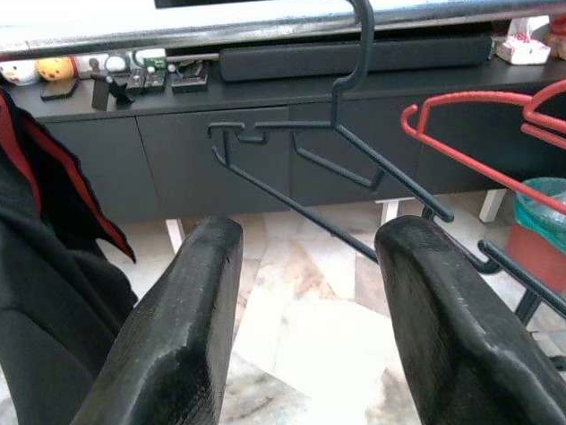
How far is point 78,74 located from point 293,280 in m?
0.917

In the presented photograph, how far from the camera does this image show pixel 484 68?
3.299 feet

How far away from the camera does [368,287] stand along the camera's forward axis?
1091mm

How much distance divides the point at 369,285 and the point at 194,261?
108.1 cm

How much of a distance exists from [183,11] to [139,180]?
839 millimetres

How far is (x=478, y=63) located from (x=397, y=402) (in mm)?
936

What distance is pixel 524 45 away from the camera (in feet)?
3.361

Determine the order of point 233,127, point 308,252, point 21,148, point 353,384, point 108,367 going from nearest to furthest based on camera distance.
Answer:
point 108,367
point 21,148
point 233,127
point 353,384
point 308,252

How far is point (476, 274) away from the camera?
6.7 cm

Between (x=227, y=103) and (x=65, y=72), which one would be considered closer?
(x=227, y=103)

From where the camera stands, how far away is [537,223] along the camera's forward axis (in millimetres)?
919

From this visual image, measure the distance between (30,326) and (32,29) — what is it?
15.6 centimetres

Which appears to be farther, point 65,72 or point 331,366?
point 65,72

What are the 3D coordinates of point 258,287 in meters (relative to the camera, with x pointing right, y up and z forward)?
(-0.076, -0.230, 1.111)

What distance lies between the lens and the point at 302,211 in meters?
0.330

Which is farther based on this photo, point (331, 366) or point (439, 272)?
point (331, 366)

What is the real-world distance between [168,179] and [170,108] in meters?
0.197

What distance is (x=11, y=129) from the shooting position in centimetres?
23.2

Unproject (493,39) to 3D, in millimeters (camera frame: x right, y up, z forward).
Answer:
(656, 540, 1108)

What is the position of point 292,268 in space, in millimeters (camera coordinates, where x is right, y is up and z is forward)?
(30, -181, 1167)

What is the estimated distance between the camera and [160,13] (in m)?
0.190

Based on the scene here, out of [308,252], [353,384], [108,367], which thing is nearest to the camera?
[108,367]

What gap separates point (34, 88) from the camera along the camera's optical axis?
1.033 meters
